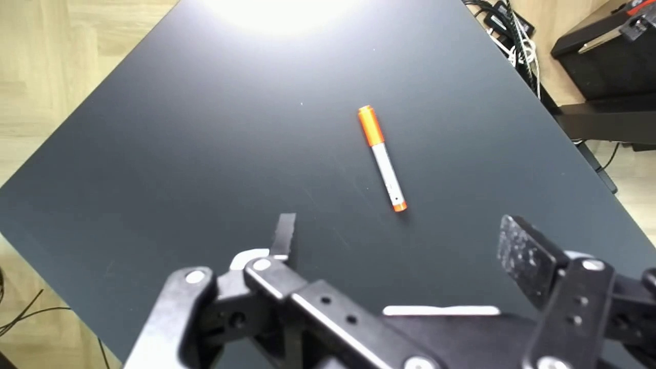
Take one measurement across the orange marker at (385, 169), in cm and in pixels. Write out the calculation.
Real size ≈ 14.1 cm
Endpoints: (363, 106), (401, 211)
Size in the image = √((401 - 363)² + (211 - 106)²) = 112 px
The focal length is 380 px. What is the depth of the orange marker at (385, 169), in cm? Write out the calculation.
Distance = focal length × real size / size in the image = 380 × 14.1 / 112 = 47.8 cm
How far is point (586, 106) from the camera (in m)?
1.03
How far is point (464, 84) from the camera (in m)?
0.46
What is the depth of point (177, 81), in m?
0.50
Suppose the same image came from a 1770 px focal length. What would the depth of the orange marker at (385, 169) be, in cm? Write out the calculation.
Distance = focal length × real size / size in the image = 1770 × 14.1 / 112 = 222.8 cm
